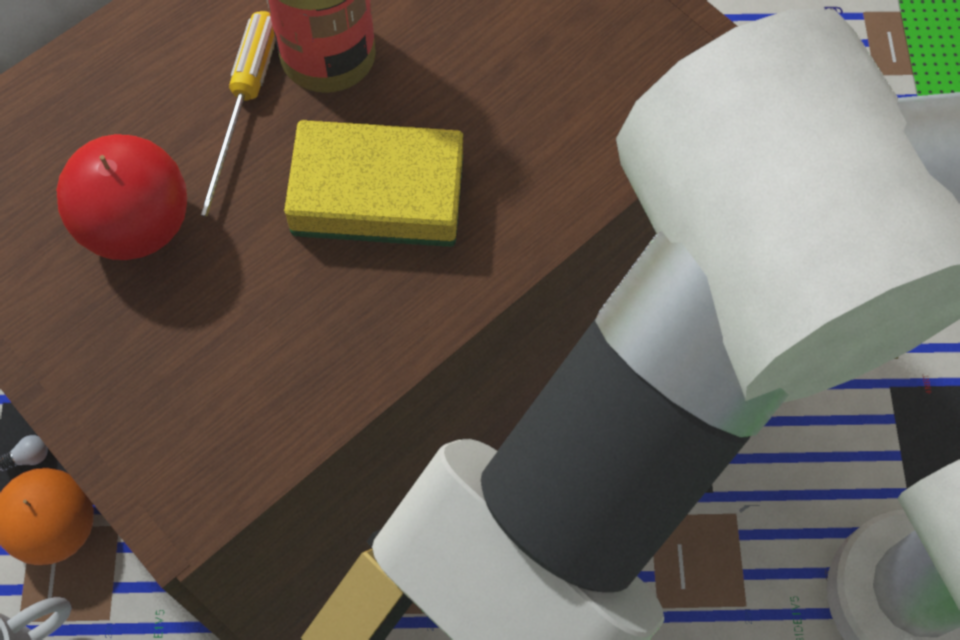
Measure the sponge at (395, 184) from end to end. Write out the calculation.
Real size ~ 9.2 cm
Endpoints: (290, 177), (459, 189)
Size in the image = sqrt((459 - 290)**2 + (189 - 177)**2) = 169 px
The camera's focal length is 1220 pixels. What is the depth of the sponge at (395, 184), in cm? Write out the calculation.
Depth = focal length * real size / size in the image = 1220 * 9.2 / 169 = 66.4 cm
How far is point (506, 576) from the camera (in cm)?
43.9
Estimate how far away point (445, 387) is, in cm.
68.1
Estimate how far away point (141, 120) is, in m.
0.701
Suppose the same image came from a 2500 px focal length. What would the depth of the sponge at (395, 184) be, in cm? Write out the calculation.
Depth = focal length * real size / size in the image = 2500 * 9.2 / 169 = 136.1 cm
